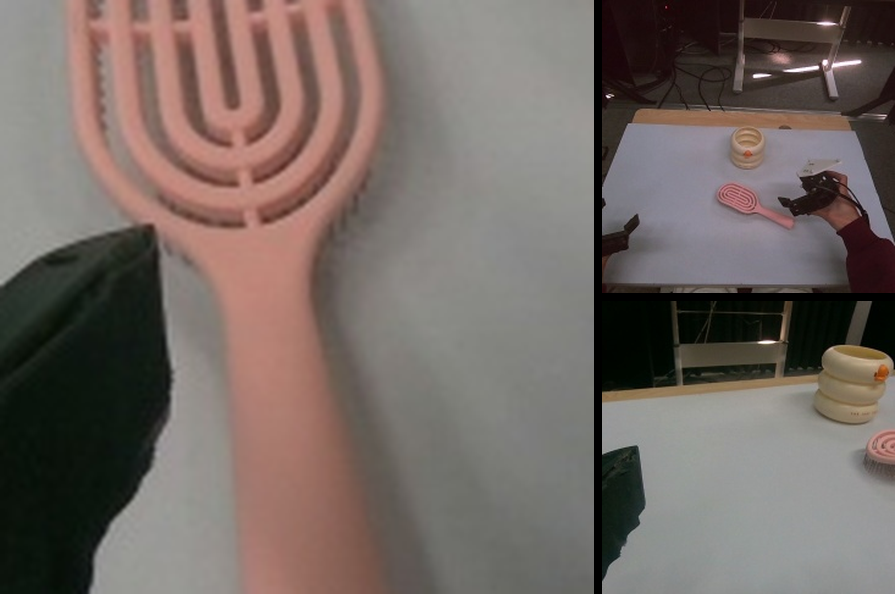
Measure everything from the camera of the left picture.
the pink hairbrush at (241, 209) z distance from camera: 206 millimeters
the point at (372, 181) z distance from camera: 235 millimeters
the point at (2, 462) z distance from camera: 70 millimeters
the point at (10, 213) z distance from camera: 243 millimeters
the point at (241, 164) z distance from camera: 208 millimeters
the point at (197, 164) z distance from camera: 211 millimeters
